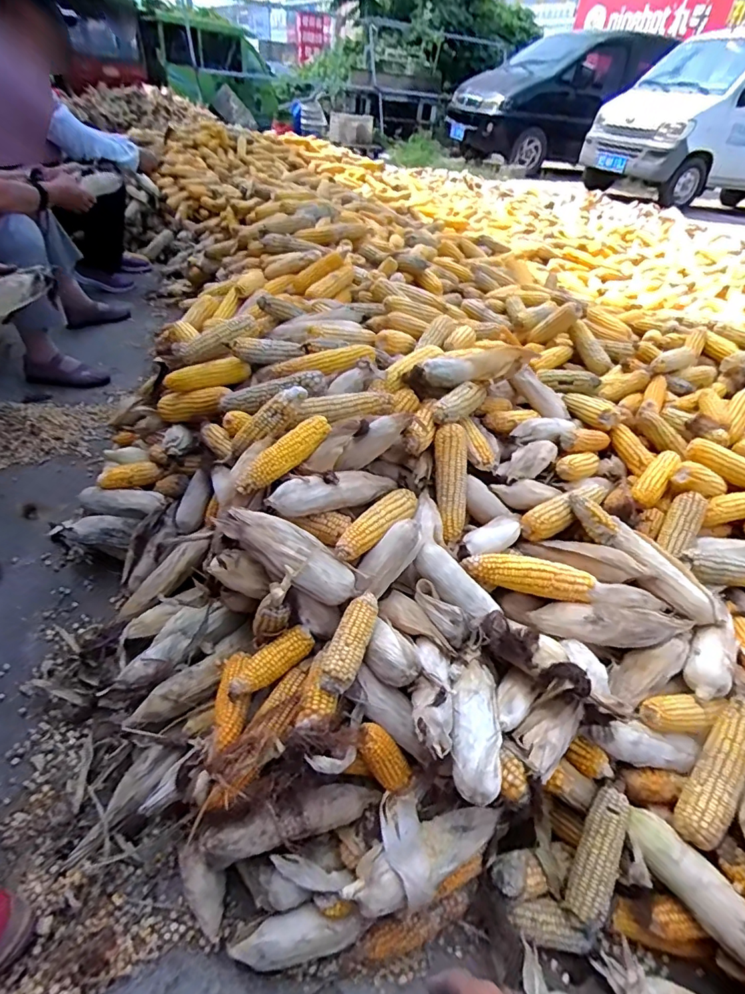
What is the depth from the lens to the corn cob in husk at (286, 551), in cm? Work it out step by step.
Edges: (220, 514), (354, 595)
Actual span across the view ≈ 21.2 cm
Span in the image = sqrt((354 - 220)^2 + (595 - 514)^2) = 157 px
Focal length ≈ 480 px
Depth = focal length * actual span / span in the image = 480 * 21.2 / 157 = 64.8 cm
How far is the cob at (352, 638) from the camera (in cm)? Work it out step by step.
Edges: (371, 593), (327, 692)
Actual span across the view ≈ 13.7 cm
Span in the image = sqrt((371 - 327)^2 + (692 - 593)^2) = 108 px
Depth = focal length * actual span / span in the image = 480 * 13.7 / 108 = 60.9 cm
